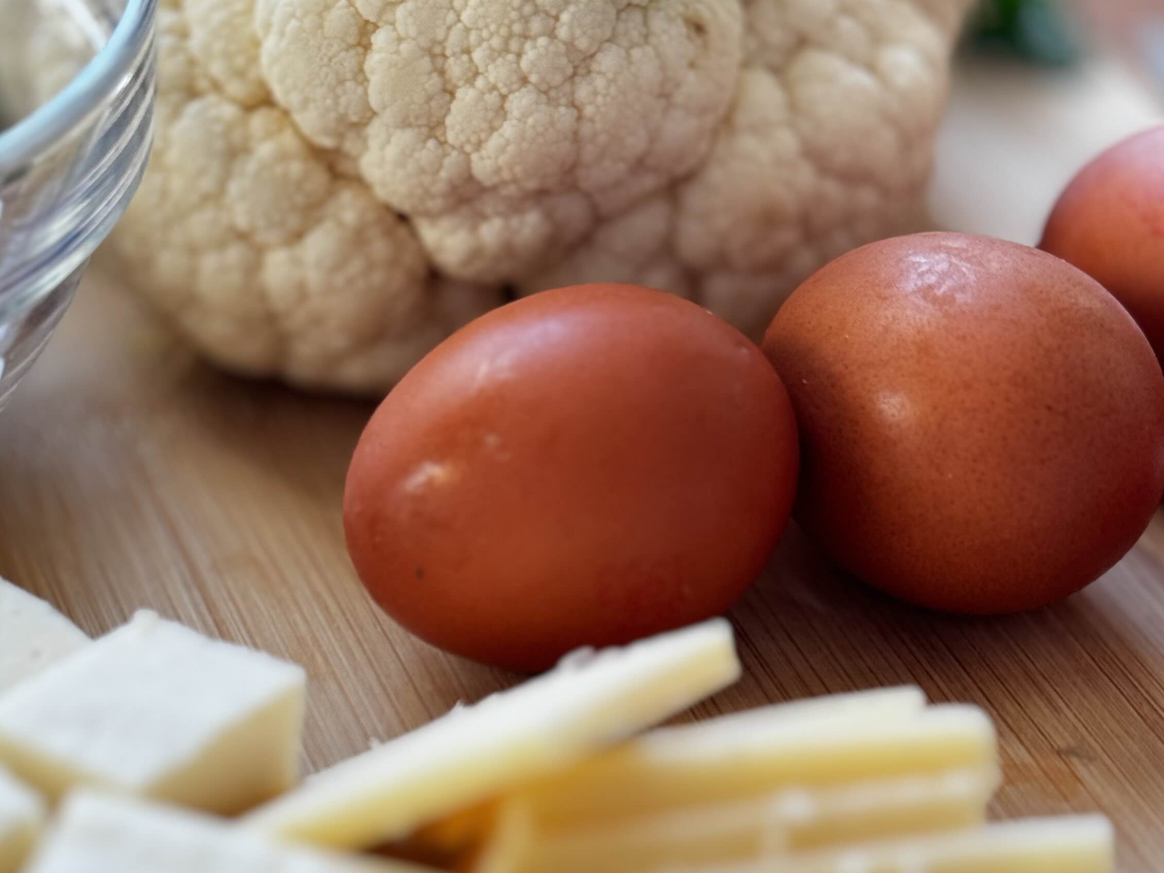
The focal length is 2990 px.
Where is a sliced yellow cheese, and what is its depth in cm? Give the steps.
Pixel: (717, 833)
Edge pixels: (473, 870), (996, 791)
Span in the image = √((996 - 473)² + (870 - 791)²) = 529 px
Actual span ≈ 5.2 cm
Depth = focal length · actual span / span in the image = 2990 · 5.2 / 529 = 29.4 cm
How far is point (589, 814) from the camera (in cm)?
29.9
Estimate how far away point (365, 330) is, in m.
0.388
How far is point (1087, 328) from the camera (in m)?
0.345
